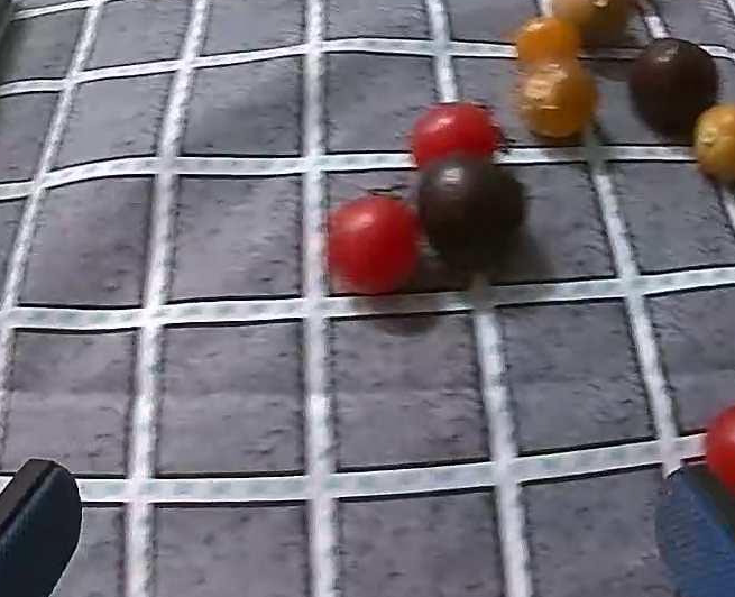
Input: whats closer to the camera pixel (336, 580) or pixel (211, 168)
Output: Pixel (336, 580)
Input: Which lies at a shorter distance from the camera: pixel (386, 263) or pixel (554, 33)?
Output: Pixel (386, 263)
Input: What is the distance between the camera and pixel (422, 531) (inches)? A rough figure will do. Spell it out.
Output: Five inches
